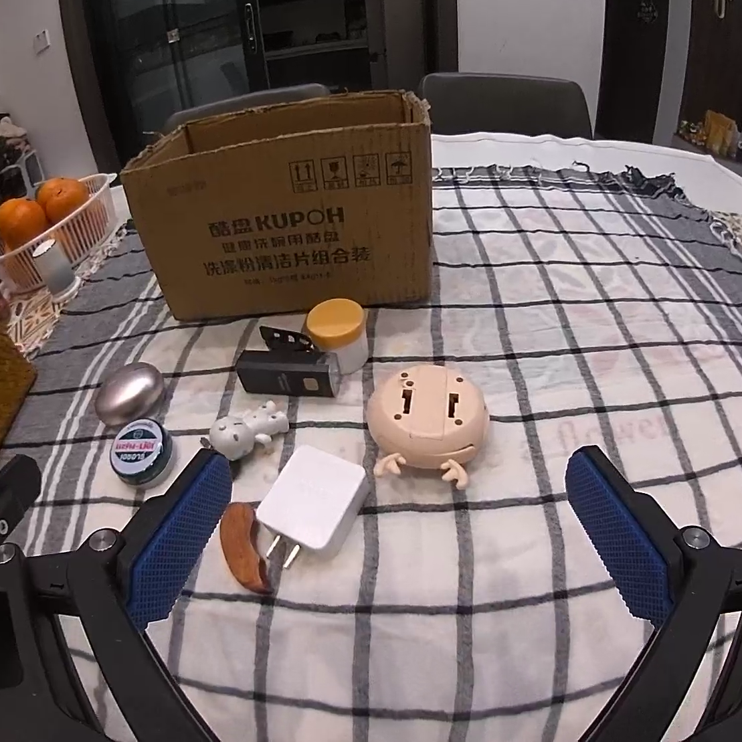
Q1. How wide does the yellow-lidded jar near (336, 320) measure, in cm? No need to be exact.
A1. 5 cm

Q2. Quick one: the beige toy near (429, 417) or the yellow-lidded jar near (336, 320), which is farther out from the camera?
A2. the yellow-lidded jar

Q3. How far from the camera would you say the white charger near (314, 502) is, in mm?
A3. 198 mm

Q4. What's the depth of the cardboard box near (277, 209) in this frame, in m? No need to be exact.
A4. 0.27 m

